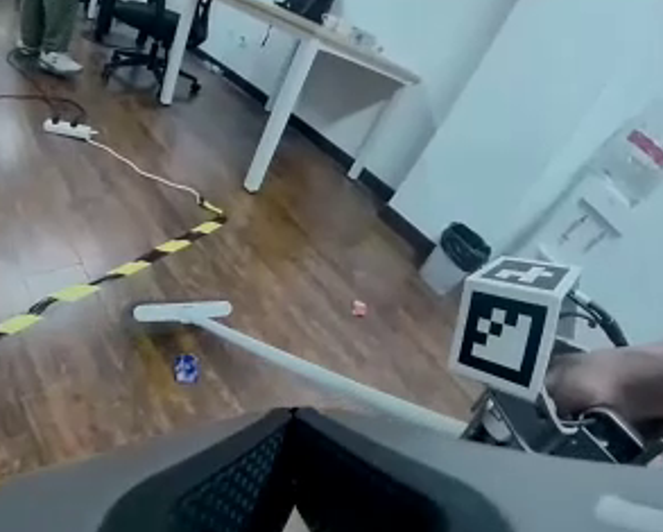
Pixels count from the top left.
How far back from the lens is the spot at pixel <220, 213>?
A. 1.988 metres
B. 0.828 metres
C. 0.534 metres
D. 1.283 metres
D
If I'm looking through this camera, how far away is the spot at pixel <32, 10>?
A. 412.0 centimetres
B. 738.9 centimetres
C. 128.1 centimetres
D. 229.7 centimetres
C
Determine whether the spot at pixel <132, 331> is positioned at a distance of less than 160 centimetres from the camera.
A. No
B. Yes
B
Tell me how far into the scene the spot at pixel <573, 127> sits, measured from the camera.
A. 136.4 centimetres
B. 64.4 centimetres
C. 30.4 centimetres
A
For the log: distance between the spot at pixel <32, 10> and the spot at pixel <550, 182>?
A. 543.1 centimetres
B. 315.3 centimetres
B
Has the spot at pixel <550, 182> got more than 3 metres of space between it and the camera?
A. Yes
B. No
B
